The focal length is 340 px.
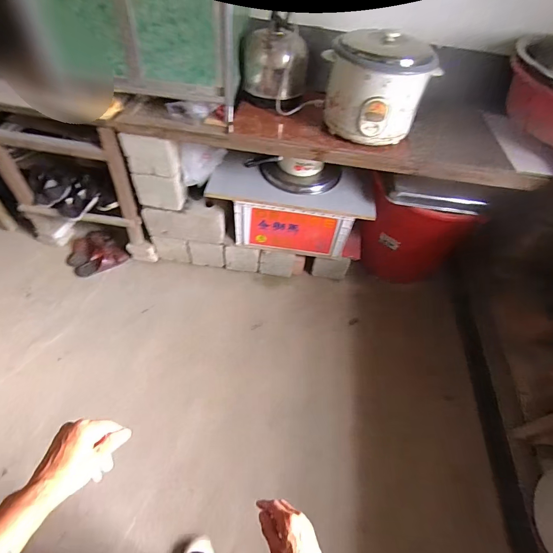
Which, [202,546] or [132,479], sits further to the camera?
[132,479]

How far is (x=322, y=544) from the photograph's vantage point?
103.0cm

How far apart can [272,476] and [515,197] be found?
1.299 m

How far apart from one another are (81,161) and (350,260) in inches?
49.15

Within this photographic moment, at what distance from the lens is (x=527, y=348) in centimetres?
120.7

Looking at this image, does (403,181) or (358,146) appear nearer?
(358,146)

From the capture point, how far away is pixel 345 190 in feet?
4.549

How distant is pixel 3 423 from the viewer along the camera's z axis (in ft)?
3.843

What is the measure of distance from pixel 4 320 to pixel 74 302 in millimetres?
261

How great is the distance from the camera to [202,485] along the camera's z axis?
3.624 ft

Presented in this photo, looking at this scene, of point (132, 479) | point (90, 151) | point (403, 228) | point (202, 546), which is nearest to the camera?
point (202, 546)

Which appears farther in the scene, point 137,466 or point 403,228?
point 403,228

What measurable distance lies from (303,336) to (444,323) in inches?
24.79

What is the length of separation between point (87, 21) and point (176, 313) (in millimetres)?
1030

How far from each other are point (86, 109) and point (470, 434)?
1.852 meters

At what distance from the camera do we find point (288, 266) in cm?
157.5

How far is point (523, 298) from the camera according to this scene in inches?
49.10

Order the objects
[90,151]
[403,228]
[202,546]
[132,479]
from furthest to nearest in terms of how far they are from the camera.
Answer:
1. [403,228]
2. [90,151]
3. [132,479]
4. [202,546]

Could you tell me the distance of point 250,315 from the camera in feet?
4.878

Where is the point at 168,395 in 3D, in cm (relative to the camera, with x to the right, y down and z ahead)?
(-40.2, 44.4, 126.2)

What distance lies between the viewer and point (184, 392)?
1270 mm

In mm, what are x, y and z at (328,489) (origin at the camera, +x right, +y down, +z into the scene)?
(170, 690, 1096)

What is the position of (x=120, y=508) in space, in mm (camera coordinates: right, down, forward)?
(-484, 721, 1053)
